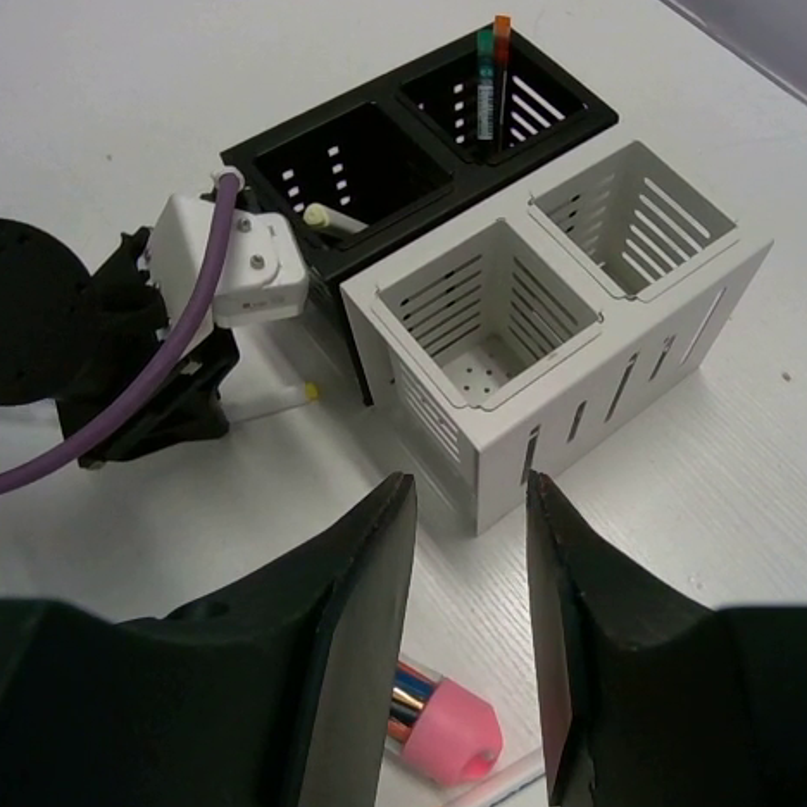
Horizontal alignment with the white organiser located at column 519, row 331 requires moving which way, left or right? right
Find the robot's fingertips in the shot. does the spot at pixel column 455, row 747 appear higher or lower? lower
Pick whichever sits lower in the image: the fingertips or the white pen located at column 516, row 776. the white pen located at column 516, row 776
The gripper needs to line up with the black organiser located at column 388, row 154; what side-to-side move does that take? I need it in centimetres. left by 6
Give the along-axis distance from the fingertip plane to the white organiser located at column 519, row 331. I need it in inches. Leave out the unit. 8
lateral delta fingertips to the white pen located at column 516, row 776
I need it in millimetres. right by 15
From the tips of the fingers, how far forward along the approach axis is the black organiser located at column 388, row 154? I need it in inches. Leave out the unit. 11
